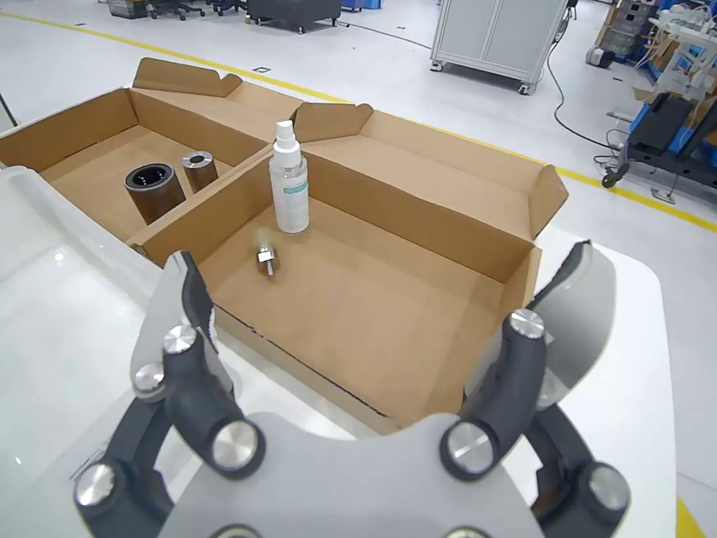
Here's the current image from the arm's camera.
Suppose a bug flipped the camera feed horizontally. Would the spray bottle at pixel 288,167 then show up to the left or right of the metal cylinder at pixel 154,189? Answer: left
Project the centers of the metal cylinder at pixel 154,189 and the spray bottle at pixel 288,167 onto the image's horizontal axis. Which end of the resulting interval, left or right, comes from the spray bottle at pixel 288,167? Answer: right
